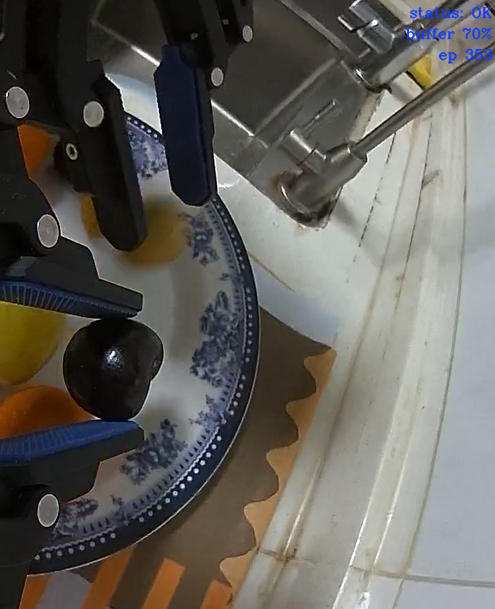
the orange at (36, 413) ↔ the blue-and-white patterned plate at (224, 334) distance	94 millimeters.
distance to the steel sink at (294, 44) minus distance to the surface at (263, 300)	182 millimeters.
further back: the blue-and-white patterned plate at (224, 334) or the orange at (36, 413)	The blue-and-white patterned plate.
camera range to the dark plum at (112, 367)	113 millimeters.
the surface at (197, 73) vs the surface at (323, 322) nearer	The surface at (197, 73).
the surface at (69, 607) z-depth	128 millimeters.
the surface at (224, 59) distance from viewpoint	139 millimeters.
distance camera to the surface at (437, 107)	443 millimeters.
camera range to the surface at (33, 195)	76 millimeters.
